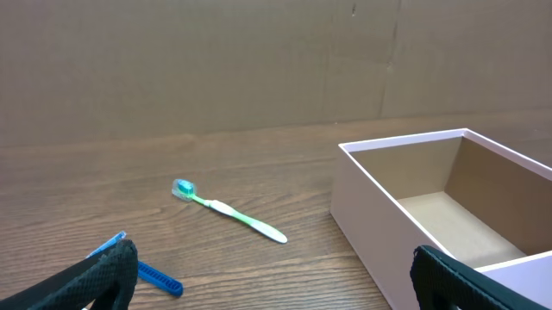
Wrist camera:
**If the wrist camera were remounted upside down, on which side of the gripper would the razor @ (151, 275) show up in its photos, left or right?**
right

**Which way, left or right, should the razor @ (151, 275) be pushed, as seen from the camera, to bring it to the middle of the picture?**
right

